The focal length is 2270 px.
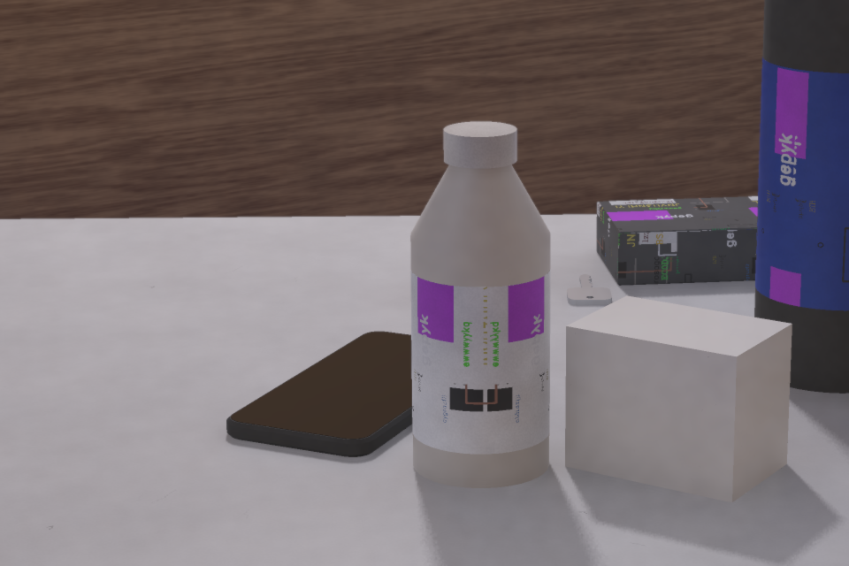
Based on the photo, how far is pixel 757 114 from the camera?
3.94 m

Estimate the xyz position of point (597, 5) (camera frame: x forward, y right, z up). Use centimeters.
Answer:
(372.3, 28.3, 45.4)

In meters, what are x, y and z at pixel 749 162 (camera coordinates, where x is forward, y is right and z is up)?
(3.955, 0.565, 0.210)

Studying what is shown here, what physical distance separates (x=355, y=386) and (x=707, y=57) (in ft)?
9.49

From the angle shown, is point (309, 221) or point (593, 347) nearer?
point (593, 347)

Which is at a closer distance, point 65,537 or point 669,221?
point 65,537

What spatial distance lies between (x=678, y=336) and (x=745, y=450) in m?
0.05

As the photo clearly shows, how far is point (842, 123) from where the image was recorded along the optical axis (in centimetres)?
101.7

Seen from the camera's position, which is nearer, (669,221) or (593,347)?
(593,347)

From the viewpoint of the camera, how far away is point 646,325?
3.102ft

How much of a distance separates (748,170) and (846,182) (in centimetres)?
296.2

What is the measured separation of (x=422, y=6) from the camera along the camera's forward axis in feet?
11.70

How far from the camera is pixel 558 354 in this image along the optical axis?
1112 mm

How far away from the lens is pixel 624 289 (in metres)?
1.22

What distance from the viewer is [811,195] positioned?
1.03m

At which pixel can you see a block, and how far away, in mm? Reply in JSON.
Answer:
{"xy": [677, 396], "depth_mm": 924}

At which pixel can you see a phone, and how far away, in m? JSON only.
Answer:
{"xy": [337, 401], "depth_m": 1.023}

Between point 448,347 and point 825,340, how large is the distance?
0.694ft

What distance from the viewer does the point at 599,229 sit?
50.35 inches
